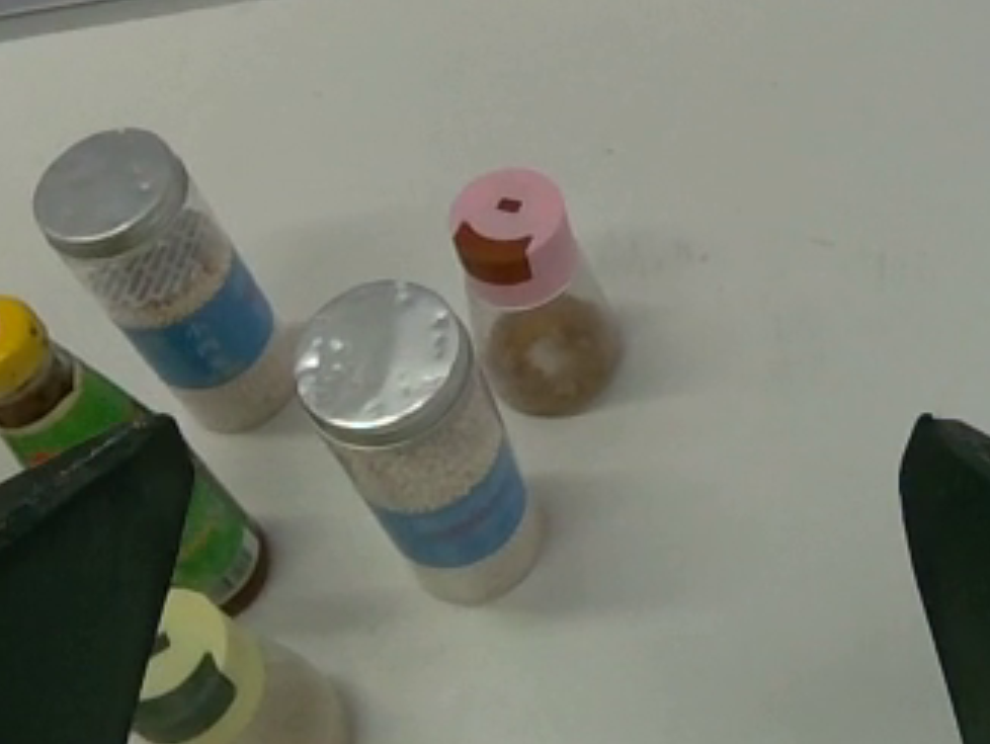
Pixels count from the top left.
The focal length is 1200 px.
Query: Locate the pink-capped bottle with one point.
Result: [542, 293]
